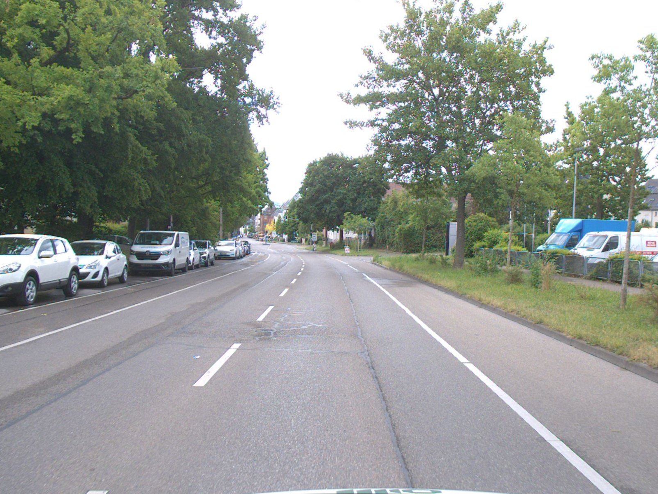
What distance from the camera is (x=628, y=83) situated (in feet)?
42.0

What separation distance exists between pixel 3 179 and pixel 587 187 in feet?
119

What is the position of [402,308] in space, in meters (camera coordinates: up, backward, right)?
(-1.42, -16.08, 1.78)

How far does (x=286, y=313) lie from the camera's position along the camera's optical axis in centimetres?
1473

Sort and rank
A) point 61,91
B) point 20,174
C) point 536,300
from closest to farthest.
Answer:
point 536,300 → point 61,91 → point 20,174

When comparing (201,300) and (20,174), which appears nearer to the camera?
(201,300)

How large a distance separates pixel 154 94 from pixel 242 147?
68.9 ft

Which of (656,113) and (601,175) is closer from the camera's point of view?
(656,113)

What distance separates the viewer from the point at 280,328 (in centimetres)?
1220

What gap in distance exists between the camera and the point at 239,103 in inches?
1626

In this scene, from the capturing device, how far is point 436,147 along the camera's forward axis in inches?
1143

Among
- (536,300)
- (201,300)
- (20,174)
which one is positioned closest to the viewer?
(536,300)

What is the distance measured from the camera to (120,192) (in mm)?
31203

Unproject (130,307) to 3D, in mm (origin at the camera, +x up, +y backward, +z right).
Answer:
(-1353, -15801, -4667)

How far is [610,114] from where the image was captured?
1341 centimetres

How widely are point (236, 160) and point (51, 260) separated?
27198mm

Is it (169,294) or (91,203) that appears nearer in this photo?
(169,294)

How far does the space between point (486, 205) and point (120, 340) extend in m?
19.6

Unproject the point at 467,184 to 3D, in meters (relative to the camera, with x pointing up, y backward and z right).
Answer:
(2.38, -26.26, 5.54)

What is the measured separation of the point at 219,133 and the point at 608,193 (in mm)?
27288

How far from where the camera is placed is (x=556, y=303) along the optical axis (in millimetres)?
14957

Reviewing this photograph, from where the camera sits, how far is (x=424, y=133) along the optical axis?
28.0m

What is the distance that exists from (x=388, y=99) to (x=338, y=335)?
21816mm
